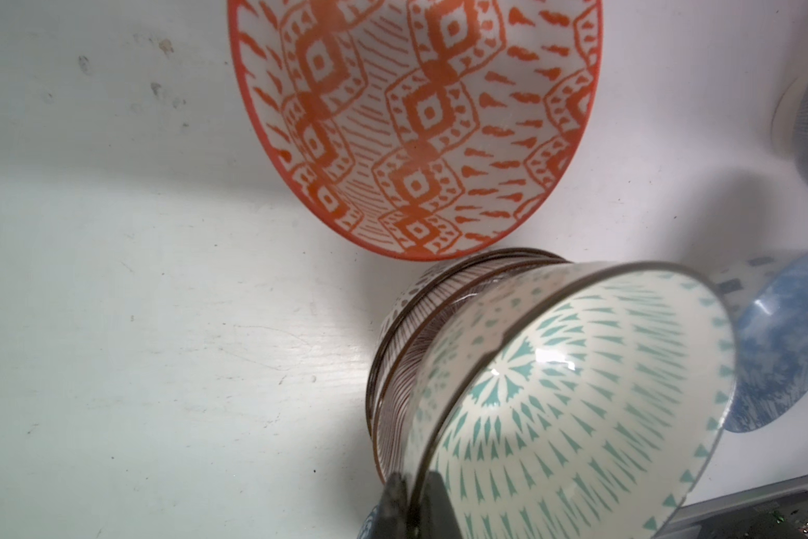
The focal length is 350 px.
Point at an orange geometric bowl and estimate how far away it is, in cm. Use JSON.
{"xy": [419, 93], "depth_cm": 15.2}
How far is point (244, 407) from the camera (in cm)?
18.3
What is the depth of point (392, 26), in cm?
14.0
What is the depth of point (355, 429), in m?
0.208
